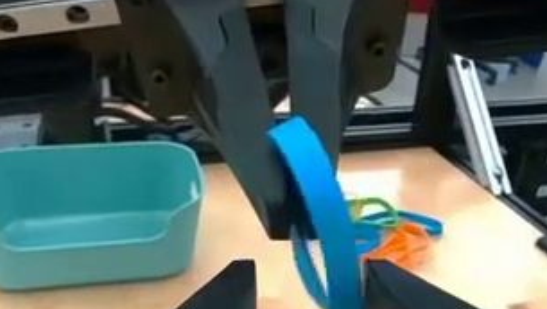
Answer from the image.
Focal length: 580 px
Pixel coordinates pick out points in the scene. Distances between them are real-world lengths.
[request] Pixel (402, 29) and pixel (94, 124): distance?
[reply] 40.8 centimetres
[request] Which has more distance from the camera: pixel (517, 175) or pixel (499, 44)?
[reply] pixel (517, 175)
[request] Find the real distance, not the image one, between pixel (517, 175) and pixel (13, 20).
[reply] 61.0 centimetres
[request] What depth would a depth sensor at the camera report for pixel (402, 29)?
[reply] 15.9 centimetres
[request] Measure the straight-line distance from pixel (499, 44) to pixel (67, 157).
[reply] 32.5 centimetres
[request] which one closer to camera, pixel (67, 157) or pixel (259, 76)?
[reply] pixel (259, 76)
